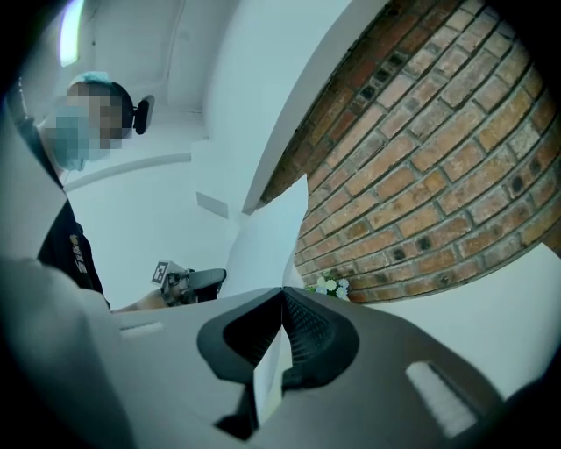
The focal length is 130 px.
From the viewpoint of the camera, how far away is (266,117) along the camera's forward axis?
37.7 centimetres

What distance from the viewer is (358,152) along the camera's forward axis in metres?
0.328

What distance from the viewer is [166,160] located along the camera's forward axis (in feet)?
2.618

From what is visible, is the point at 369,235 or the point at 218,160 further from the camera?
the point at 218,160

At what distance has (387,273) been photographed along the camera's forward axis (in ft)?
1.094

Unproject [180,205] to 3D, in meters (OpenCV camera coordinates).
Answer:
(-0.680, -0.111, 0.737)

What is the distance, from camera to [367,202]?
1.141 ft

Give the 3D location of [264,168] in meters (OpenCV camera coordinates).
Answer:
(-0.083, -0.227, 0.533)

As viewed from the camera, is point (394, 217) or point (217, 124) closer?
point (394, 217)

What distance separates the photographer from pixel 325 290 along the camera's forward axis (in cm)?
39.7

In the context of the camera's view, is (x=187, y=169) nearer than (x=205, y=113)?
Yes

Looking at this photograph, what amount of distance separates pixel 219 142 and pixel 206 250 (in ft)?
2.457

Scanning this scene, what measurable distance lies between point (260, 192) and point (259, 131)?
0.319m

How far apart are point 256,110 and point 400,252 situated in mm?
672

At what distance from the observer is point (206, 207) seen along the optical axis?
79.9 centimetres

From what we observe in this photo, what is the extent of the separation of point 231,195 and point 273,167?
358mm

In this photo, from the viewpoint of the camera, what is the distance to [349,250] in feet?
1.415

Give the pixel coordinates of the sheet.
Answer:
[267,250]
